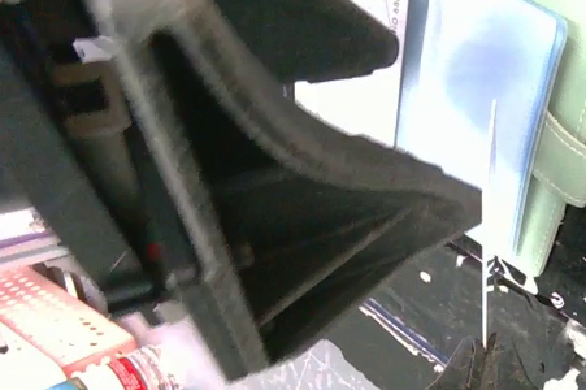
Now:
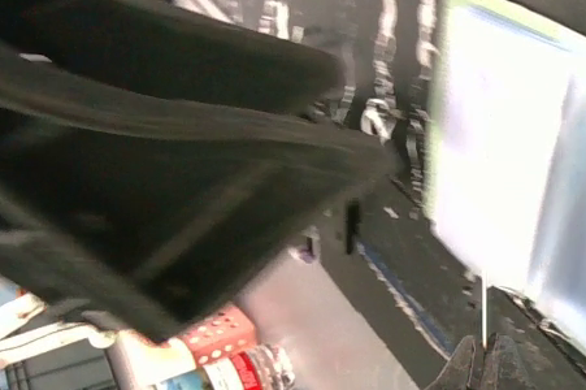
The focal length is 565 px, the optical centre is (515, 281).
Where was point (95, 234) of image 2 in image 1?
moved
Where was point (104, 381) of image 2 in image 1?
out of view
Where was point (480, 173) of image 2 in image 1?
hidden
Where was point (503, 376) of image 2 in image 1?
on the gripper
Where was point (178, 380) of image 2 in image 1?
out of view
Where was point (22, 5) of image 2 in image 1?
out of view
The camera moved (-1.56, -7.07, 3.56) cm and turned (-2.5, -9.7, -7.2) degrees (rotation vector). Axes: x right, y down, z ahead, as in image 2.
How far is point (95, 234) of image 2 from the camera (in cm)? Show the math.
Match in image 1: it moved, so can't triangulate
Estimated depth ≈ 13.6 cm
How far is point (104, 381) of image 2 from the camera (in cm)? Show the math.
Match in image 1: out of view, so can't triangulate
Estimated depth ≈ 234.9 cm
